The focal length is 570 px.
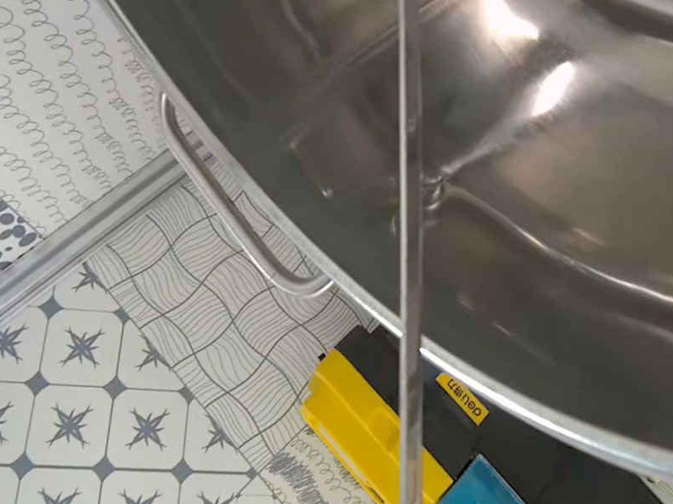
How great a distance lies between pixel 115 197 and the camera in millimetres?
722

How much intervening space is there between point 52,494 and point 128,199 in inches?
12.45

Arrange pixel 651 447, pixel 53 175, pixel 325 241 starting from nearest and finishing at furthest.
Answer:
pixel 651 447 → pixel 325 241 → pixel 53 175

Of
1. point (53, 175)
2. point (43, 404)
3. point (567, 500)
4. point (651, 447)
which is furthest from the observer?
point (43, 404)

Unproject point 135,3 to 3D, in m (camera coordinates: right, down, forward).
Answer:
(-0.063, -0.074, 0.194)

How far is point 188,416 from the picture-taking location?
674 millimetres

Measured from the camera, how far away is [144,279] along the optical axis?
72.2 cm

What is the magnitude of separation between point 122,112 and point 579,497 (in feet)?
1.869

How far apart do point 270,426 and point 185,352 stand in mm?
129

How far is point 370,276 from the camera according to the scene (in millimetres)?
178

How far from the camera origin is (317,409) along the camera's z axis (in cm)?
48.9

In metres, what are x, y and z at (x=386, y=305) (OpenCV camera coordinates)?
(0.016, 0.015, 0.170)

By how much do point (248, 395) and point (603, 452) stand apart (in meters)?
0.610

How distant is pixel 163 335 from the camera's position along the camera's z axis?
0.702m

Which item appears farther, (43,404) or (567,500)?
(43,404)

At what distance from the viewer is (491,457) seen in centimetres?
47.7

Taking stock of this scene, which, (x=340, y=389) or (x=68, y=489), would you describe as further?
(x=68, y=489)

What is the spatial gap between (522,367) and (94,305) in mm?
656

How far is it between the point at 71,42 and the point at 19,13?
0.182ft

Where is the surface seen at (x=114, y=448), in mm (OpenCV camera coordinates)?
(-240, 204, 659)

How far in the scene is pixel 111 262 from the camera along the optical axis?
724mm

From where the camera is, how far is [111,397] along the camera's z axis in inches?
26.60
